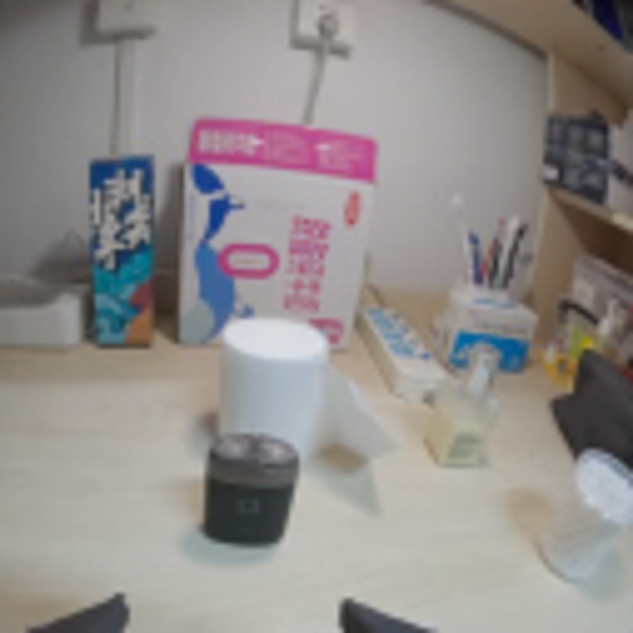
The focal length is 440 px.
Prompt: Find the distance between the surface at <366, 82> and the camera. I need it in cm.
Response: It's about 63.6 cm away.

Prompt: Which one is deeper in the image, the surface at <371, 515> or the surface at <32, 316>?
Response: The more distant is the surface at <32, 316>.

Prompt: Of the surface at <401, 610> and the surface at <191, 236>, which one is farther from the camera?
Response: The surface at <191, 236> is further away.

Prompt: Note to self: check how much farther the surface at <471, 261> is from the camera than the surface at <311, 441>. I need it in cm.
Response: It's 25.6 cm farther away.

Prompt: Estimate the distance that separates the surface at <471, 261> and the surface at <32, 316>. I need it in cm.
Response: It comes to 59.8 cm.

